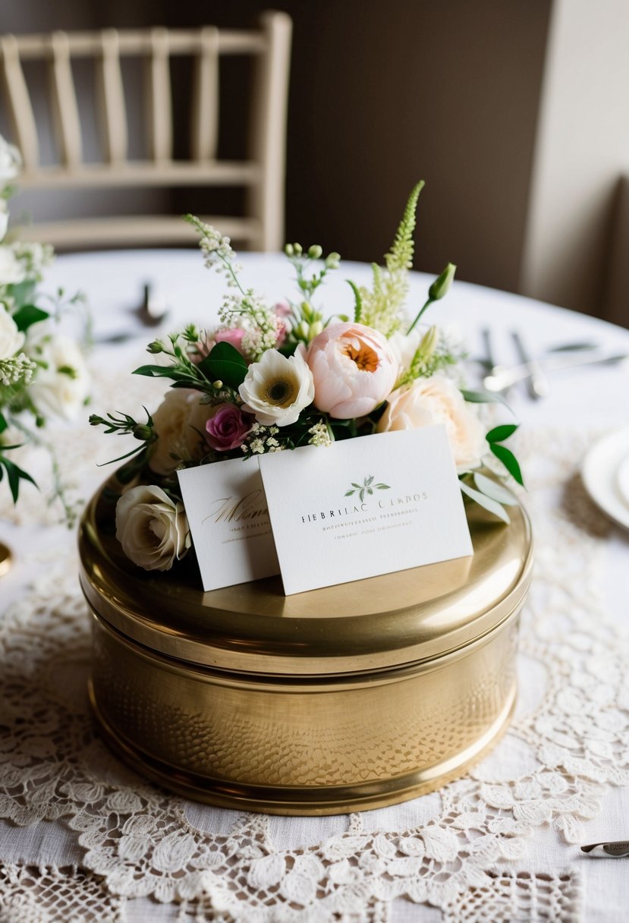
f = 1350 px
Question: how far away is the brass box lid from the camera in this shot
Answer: Approximately 68.4 cm

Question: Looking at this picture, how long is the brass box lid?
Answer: Approximately 21.7 cm

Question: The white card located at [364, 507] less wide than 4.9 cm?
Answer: No

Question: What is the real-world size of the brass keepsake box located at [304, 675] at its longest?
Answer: Approximately 22.1 cm

